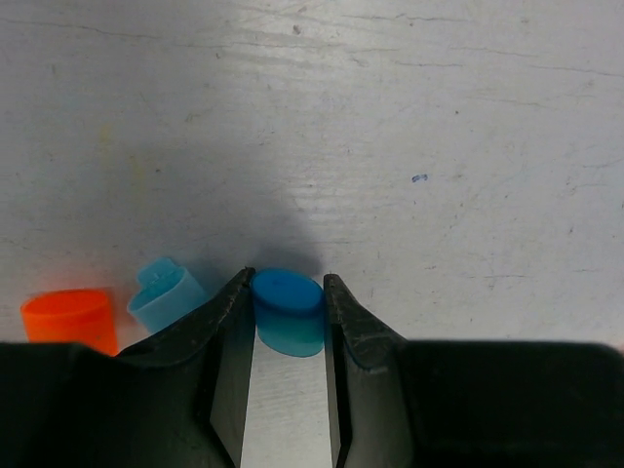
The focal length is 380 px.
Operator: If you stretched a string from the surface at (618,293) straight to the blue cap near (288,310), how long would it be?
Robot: About 217mm.
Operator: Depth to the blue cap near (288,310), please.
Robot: About 113mm.
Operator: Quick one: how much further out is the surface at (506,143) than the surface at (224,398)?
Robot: About 104mm.
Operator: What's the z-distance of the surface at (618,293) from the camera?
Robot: About 220mm.
